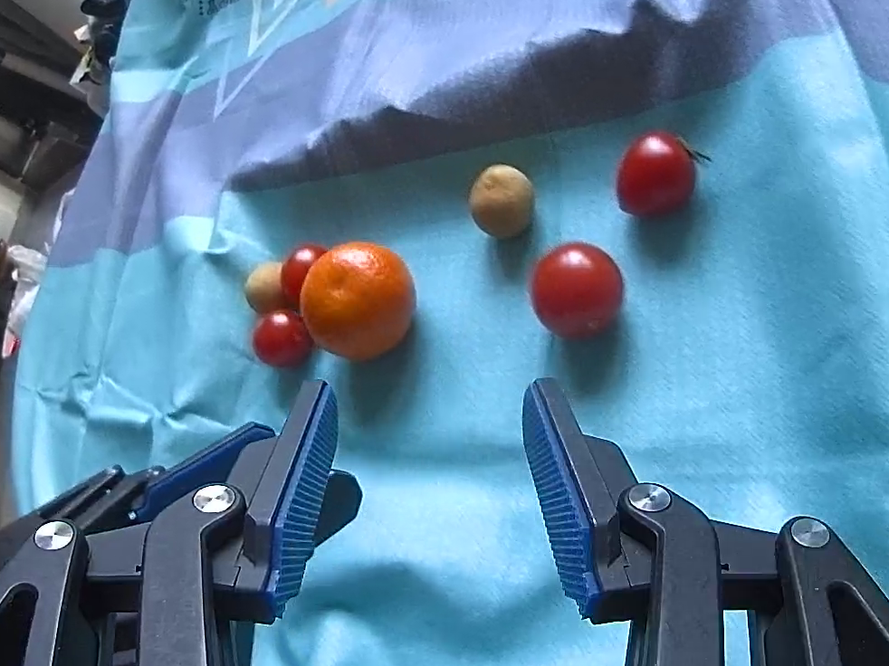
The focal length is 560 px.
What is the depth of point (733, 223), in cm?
16.7
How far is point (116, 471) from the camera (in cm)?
18.1
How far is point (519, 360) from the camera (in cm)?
19.5
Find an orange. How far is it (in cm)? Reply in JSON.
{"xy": [355, 300], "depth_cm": 20.6}
